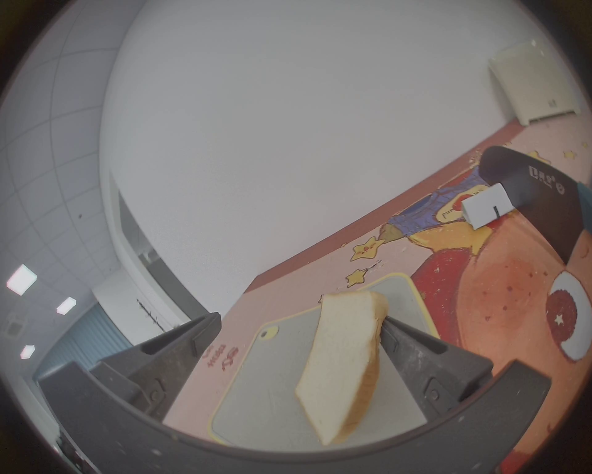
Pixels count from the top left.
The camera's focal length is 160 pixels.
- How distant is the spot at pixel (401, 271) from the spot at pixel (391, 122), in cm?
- 32.5 centimeters
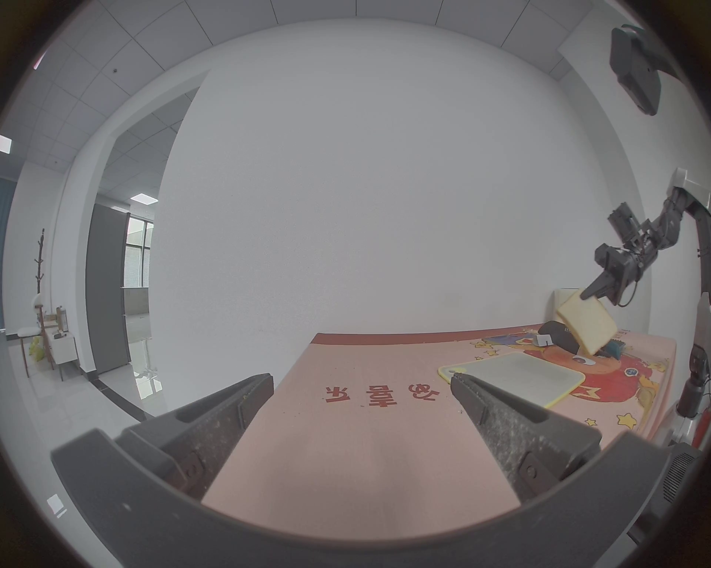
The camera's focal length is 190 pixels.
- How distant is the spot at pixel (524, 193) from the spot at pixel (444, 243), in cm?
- 47.5 centimeters
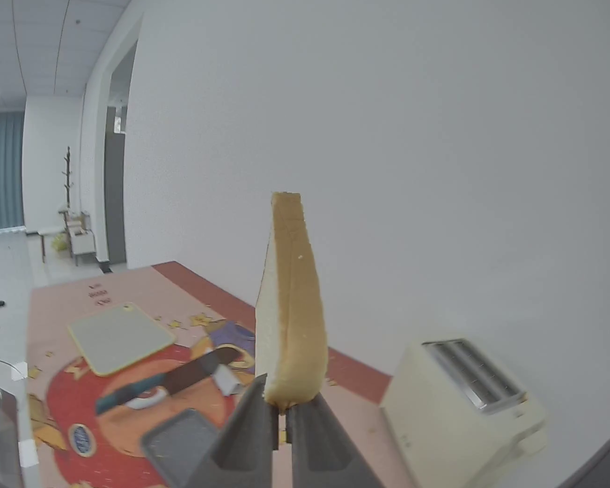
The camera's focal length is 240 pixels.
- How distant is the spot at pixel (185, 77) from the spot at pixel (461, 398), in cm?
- 123.3 centimeters
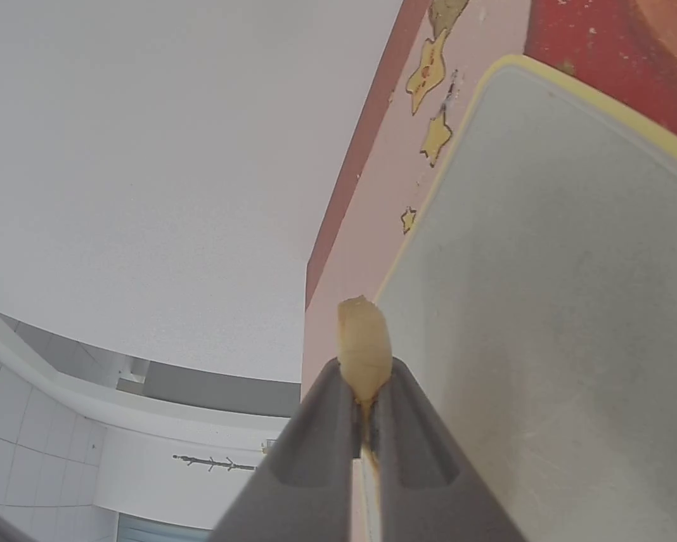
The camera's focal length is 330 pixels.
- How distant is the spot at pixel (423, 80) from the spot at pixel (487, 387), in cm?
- 20.6 centimeters
